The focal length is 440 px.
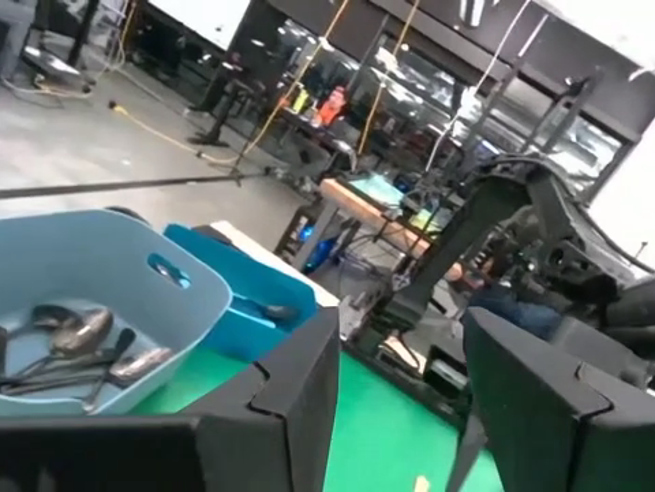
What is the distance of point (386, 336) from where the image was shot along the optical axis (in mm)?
755

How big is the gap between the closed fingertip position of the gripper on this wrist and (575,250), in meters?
0.337

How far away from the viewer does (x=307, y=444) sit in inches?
2.78

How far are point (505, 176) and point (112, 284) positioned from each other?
0.501 m

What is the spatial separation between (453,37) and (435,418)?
465.1 centimetres

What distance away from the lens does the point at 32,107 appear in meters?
3.041

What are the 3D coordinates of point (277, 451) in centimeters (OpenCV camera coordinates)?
(-0.6, 2.6, 5.5)

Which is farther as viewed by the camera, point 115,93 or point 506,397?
point 115,93

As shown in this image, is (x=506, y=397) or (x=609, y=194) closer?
(x=506, y=397)

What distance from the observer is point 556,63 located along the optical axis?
4383 millimetres

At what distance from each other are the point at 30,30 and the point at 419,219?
311.1cm

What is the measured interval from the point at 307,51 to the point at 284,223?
196.5 centimetres

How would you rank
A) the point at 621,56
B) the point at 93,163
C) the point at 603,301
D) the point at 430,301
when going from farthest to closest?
the point at 621,56 > the point at 93,163 > the point at 430,301 > the point at 603,301

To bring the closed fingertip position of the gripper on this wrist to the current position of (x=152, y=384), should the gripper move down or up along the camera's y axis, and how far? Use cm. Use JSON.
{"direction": "down", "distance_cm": 10.9}

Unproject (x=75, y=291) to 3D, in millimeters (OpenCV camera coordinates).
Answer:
(-277, 51, 510)

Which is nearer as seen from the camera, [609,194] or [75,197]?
[75,197]

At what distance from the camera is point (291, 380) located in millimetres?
69

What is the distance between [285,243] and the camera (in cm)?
274.2

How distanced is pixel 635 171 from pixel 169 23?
16.850 ft

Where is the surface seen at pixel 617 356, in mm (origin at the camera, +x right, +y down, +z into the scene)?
(178, 67, 255)

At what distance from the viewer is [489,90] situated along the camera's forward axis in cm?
457.1

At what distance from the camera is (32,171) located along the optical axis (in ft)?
7.809

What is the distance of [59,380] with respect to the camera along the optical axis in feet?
1.377

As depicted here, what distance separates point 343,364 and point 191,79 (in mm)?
5090

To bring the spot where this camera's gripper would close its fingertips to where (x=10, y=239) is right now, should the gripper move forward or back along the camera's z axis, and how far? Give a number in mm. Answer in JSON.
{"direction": "forward", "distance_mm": 303}

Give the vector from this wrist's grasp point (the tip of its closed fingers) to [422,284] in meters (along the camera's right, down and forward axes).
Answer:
(0.134, 0.042, 0.589)

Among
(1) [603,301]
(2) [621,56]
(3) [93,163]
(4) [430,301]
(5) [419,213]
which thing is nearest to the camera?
(1) [603,301]
